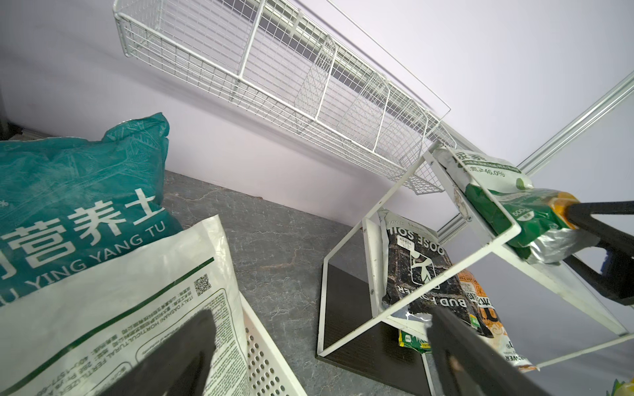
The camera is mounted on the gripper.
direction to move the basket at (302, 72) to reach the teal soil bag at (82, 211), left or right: left
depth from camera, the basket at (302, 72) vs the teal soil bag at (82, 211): farther
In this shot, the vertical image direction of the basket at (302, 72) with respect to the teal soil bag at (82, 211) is up.
